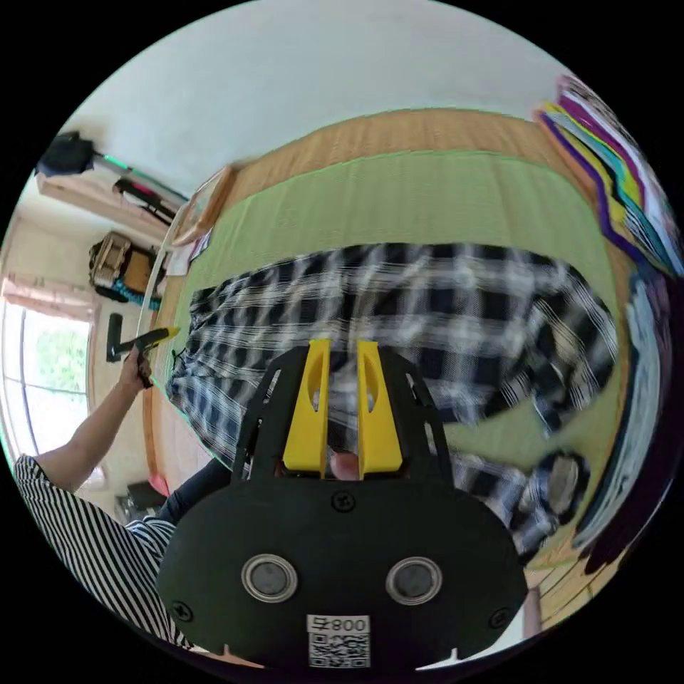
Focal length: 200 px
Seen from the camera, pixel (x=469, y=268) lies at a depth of 7.9 inches.
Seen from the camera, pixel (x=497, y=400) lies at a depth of 6.7 inches.
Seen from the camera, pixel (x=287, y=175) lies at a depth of 14.8 inches.
